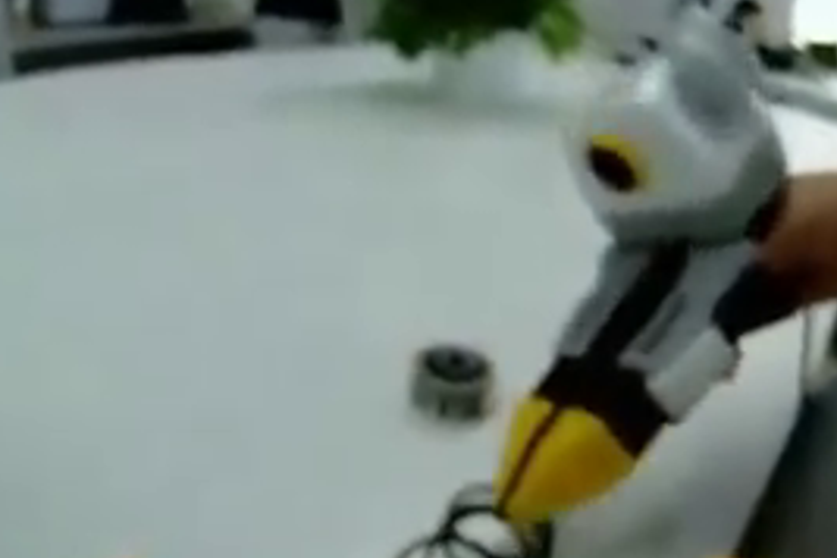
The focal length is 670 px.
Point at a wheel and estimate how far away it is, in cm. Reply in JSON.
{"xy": [452, 384], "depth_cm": 31.9}
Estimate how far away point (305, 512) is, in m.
0.26
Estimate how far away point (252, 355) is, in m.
0.35
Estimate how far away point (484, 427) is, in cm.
32.1
